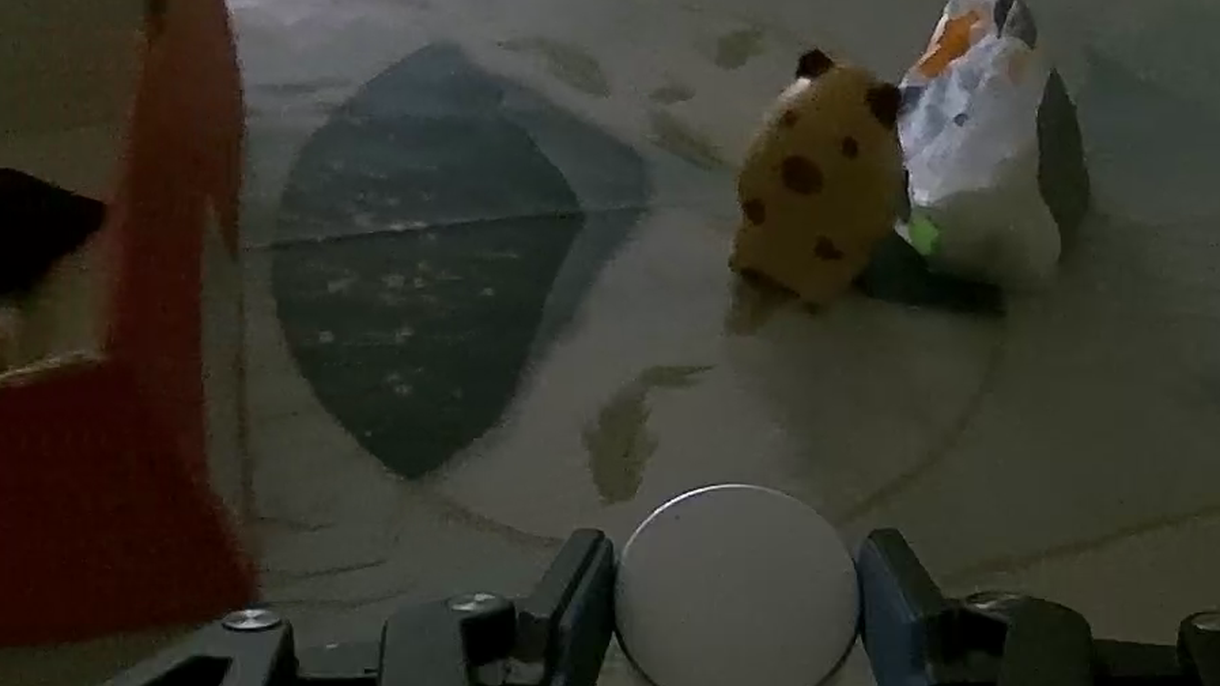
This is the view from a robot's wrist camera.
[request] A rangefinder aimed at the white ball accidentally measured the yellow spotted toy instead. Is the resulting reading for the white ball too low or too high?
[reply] too high
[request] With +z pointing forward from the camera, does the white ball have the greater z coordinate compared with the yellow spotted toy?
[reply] no
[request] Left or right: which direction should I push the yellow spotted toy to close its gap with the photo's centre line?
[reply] left
